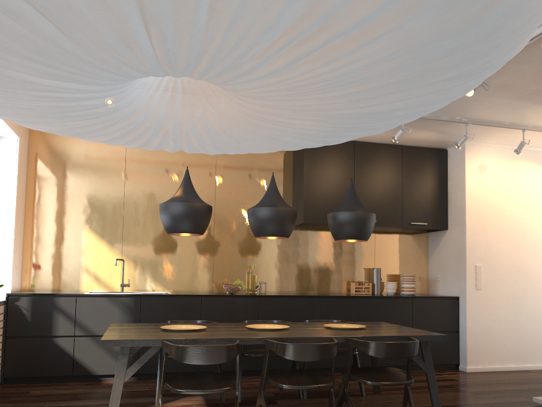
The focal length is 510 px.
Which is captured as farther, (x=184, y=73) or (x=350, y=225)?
(x=350, y=225)

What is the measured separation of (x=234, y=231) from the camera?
6302 mm

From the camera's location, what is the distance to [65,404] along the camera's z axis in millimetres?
4159

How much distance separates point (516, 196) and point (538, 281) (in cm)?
110

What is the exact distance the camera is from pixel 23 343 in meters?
4.94

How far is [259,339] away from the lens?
11.3ft

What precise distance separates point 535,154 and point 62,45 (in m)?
6.83

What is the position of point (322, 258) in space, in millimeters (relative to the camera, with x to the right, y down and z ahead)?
(662, 714, 6530)

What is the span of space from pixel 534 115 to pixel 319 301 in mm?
2989

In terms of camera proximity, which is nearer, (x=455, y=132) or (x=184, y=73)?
(x=184, y=73)

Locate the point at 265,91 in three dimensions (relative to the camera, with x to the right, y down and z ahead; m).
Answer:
(-0.01, -0.21, 0.96)

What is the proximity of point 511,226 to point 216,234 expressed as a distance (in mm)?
3672

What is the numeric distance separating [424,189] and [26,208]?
476cm

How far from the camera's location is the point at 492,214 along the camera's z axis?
6250 millimetres

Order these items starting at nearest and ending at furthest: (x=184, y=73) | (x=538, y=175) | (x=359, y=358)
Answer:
1. (x=184, y=73)
2. (x=359, y=358)
3. (x=538, y=175)

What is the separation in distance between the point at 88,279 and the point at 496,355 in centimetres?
494

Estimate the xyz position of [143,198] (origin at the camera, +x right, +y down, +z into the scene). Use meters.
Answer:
(-1.52, -0.06, 6.09)

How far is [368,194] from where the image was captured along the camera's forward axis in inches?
247

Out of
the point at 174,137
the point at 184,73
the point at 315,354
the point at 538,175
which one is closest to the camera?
the point at 184,73

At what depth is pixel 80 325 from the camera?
509 centimetres

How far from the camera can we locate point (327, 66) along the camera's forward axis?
86 cm

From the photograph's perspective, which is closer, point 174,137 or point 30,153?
point 174,137

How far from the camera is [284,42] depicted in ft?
2.56
